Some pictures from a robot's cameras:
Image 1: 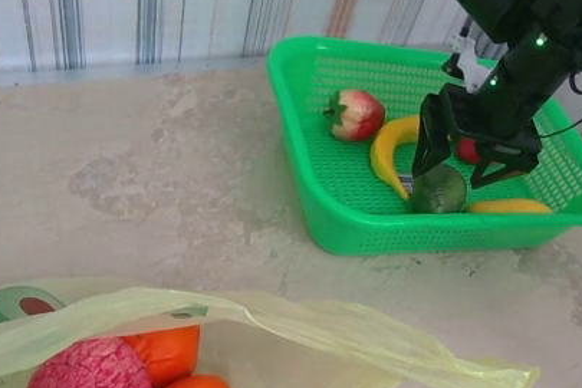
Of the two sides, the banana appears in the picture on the right.
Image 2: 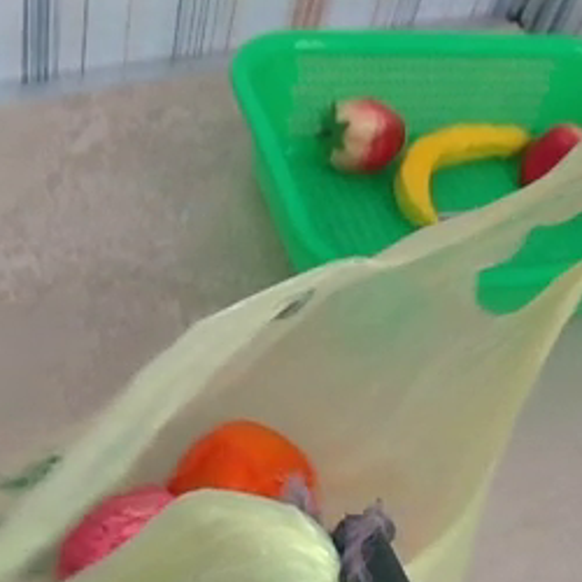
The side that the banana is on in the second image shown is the right.
